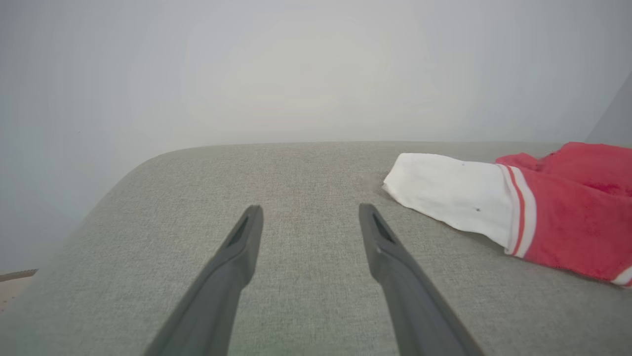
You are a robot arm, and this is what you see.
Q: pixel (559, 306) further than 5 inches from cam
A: Yes.
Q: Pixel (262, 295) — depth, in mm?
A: Around 184 millimetres.
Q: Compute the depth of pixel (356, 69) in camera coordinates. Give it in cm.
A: Around 47.6 centimetres.
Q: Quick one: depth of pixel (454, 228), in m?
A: Around 0.220 metres.
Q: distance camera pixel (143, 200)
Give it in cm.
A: Around 28.3 centimetres.
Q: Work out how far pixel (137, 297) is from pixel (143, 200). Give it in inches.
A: Around 5.2 inches.
